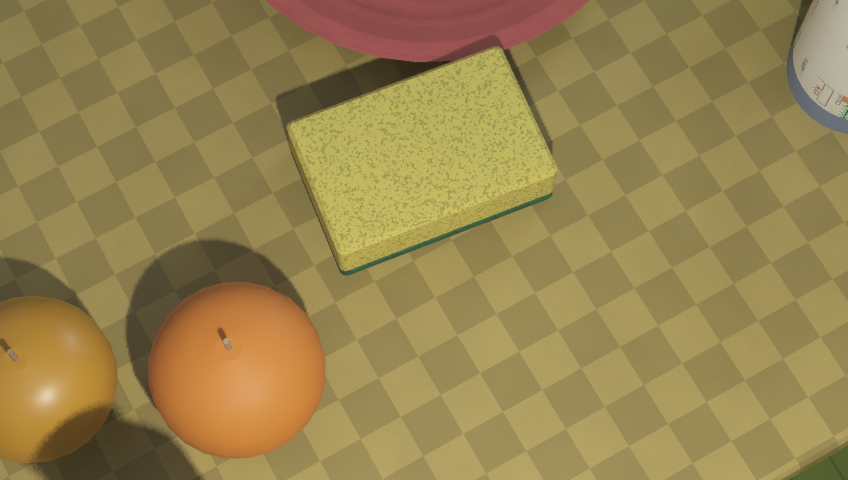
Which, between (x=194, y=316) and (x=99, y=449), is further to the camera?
(x=99, y=449)

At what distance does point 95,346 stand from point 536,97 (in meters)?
0.240

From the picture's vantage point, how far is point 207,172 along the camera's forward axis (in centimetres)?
78.1

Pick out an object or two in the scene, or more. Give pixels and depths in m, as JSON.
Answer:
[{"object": "sponge", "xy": [421, 160], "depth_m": 0.748}]

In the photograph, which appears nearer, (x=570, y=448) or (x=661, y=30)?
(x=570, y=448)

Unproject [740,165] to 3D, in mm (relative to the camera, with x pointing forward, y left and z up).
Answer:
(783, -148, 35)

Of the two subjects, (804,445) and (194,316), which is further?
(804,445)

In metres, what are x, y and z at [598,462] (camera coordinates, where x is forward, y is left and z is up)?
(0.736, -0.077, -0.098)

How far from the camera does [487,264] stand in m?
0.766

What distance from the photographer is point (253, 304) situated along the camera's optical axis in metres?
0.693

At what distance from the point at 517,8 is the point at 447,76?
0.191 ft

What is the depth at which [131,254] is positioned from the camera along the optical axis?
767mm

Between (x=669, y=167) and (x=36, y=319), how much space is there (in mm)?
297

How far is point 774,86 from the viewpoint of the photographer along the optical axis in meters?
0.796

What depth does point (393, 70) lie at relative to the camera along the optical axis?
798 millimetres

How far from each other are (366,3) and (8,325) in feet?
0.766

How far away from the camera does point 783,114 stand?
2.596 ft

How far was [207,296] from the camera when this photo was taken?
69.8 centimetres
